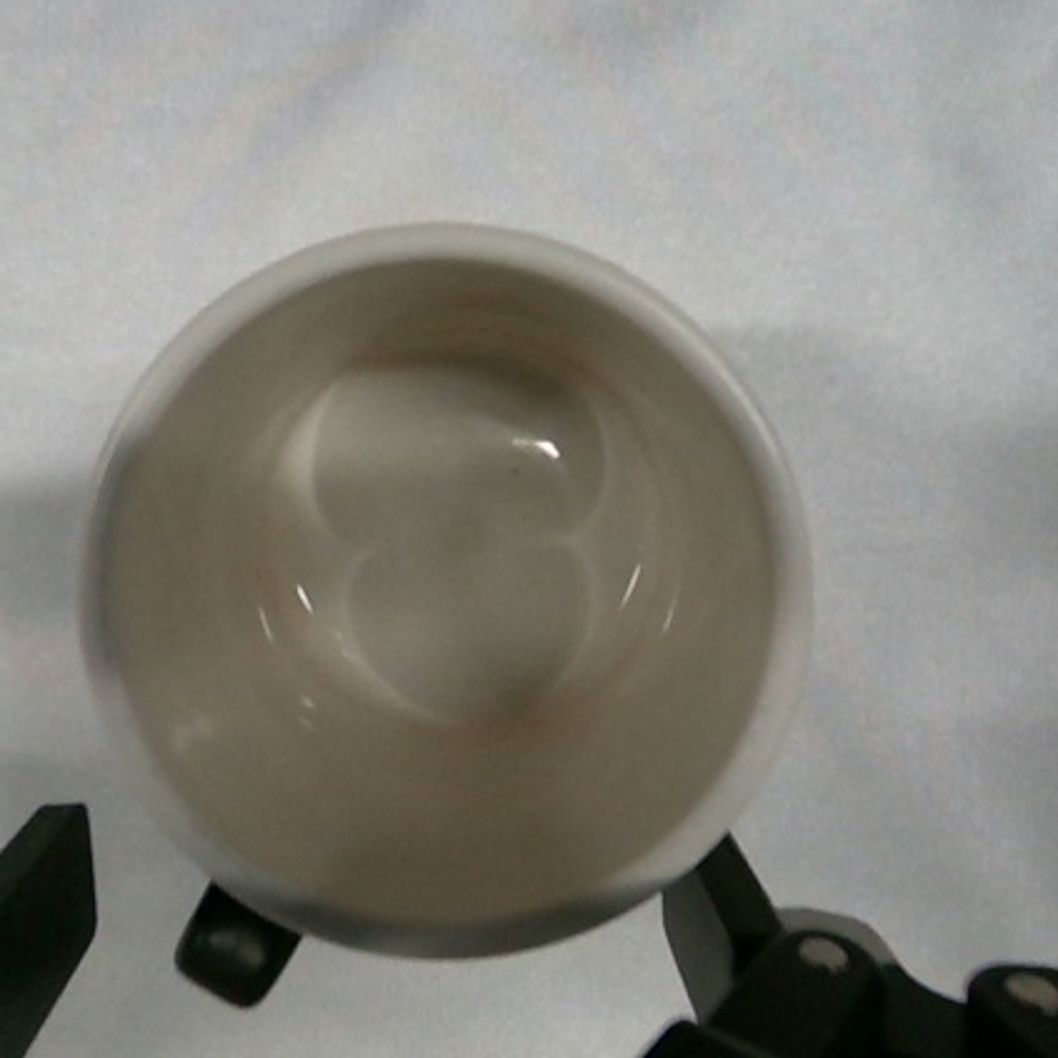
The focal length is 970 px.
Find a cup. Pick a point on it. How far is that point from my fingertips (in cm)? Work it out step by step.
Where the fingertips would meet: pixel (380, 814), depth ≈ 16.4 cm
Cup: pixel (446, 601), depth ≈ 19.4 cm
Ahead = object depth - fingertip depth = 19.4 - 16.4 = 3.0 cm
Right of the fingertips ≈ 1.1 cm
Down from the fingertips ≈ -3.2 cm
Straight-line distance = √(ahead² + right² + down²) = √(3.0² + 1.1² + (-3.2)²) = 4.5 cm
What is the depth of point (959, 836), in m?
0.194
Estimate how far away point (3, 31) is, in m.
0.207
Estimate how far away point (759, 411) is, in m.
0.195
